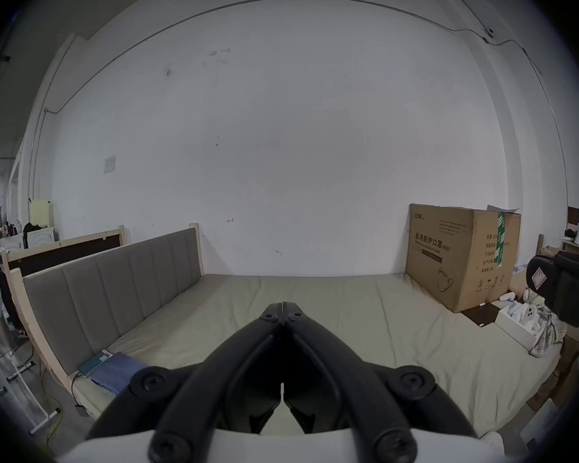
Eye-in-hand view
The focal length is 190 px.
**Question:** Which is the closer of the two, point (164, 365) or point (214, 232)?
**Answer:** Point (164, 365).

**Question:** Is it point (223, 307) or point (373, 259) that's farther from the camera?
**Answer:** Point (373, 259).

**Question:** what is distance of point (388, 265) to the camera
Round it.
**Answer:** About 123 cm.

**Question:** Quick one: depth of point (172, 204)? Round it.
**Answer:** About 124 cm.

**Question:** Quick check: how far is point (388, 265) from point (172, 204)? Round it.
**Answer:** About 166 cm.

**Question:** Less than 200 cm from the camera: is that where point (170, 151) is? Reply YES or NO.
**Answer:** YES.

